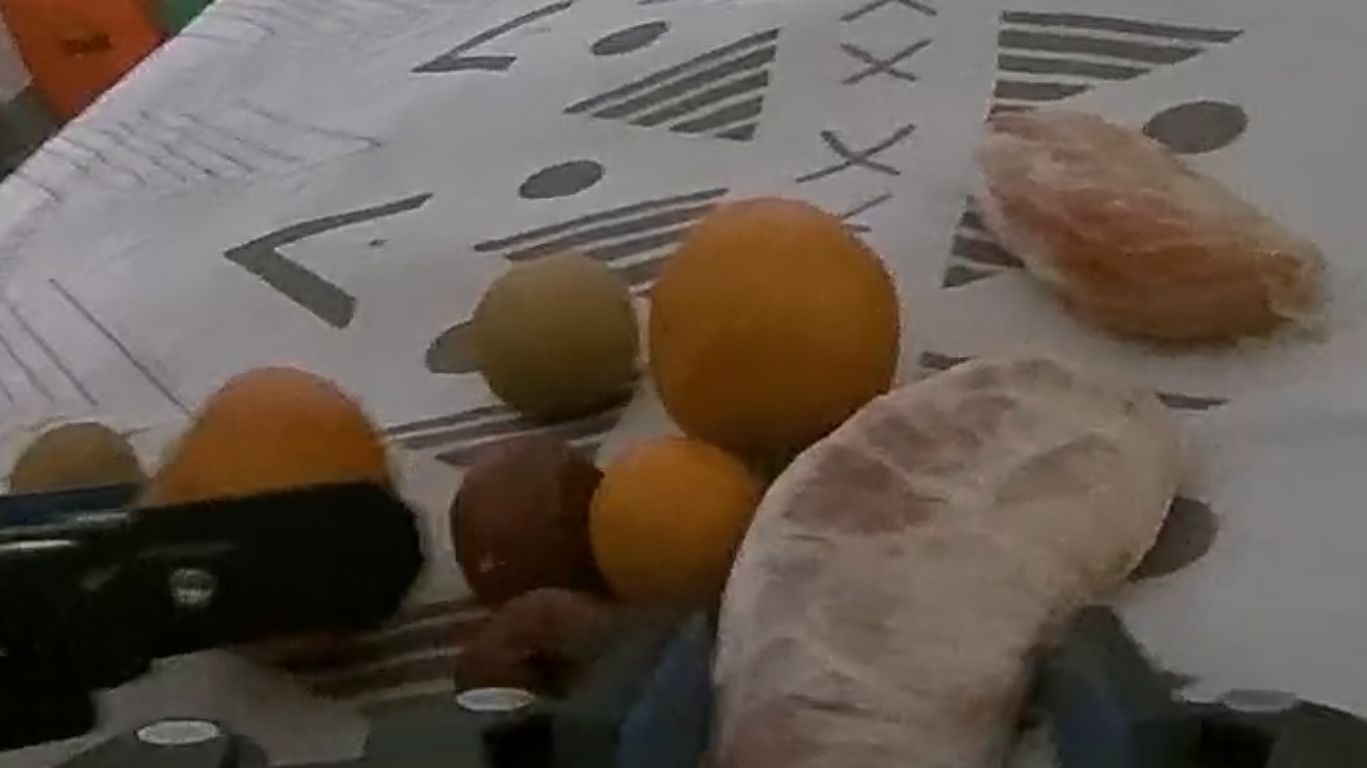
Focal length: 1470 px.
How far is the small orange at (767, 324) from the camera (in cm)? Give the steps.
Real size ≈ 3.5 cm
Endpoints: (664, 402), (867, 250)
Size in the image = √((867 − 664)² + (402 − 250)²) = 254 px
Depth = focal length × real size ÷ size in the image = 1470 × 3.5 ÷ 254 = 20.3 cm
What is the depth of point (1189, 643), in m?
0.170
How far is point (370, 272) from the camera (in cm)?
28.3
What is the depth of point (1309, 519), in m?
0.180
